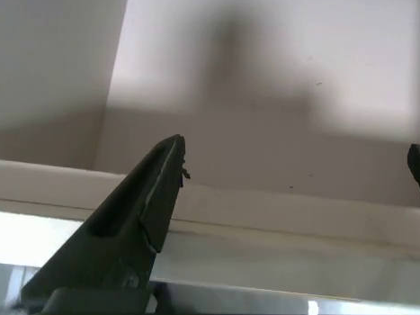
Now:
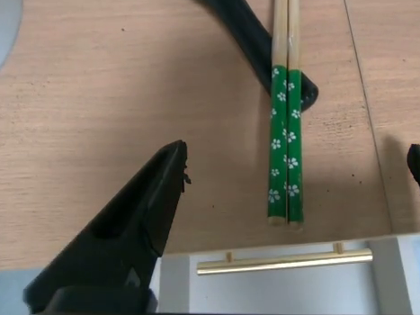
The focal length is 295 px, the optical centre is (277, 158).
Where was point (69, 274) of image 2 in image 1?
on the gripper
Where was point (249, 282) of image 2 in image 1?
[204, 105]
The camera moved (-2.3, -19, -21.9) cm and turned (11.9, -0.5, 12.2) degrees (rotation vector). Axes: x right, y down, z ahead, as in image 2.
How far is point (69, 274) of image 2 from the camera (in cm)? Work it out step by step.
Match in image 1: it moves with the camera, so can't triangulate
Estimated depth ≈ 6.6 cm
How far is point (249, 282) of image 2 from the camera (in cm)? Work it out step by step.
Match in image 1: (204, 105)
Lens distortion: small
Without the rotation = (204, 105) rotated by (-11.9, 0.5, -12.2) degrees = (204, 183)
Parallax in y = 183 - 282 = -99 px
Pixels from centre = 183 - 158 = 25 px
Depth = (focal length × move down - pixels from centre × move ahead) / parallax = (295 × (-19) - 25 × (-21.9)) / (-99) = (-5605 - (-547.5)) / (-99) = -5057.5 / (-99) = 51.1 cm
